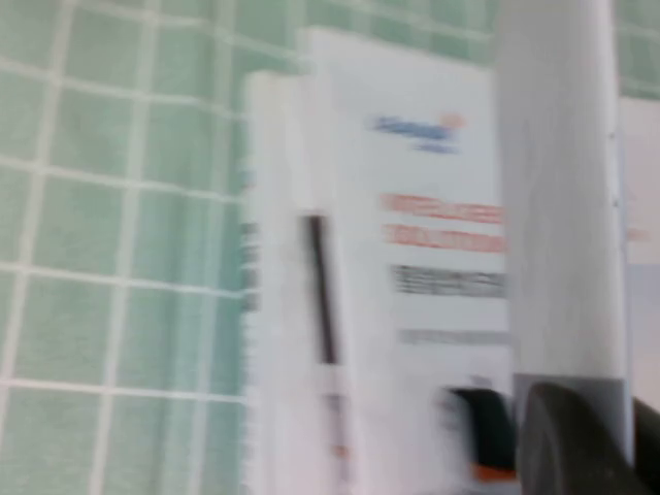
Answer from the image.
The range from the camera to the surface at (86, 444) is 27 centimeters.
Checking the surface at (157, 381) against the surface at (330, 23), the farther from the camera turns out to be the surface at (330, 23).
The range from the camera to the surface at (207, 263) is 31 centimeters.
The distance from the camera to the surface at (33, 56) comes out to 32 centimeters.
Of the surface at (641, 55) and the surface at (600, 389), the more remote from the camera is the surface at (641, 55).
